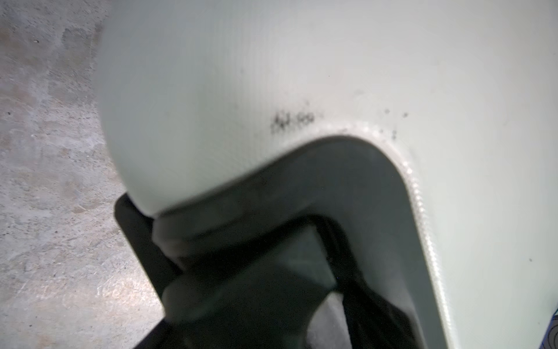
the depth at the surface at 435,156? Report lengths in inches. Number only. 2.4
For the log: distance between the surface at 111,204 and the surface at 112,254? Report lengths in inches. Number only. 1.9
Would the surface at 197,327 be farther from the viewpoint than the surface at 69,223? Nope
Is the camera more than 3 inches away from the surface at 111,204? Yep
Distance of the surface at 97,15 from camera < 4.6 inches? Nope
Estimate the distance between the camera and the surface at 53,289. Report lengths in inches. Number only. 7.0
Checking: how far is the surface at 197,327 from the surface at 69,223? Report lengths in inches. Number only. 8.3
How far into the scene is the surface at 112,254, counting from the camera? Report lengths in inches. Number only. 7.7
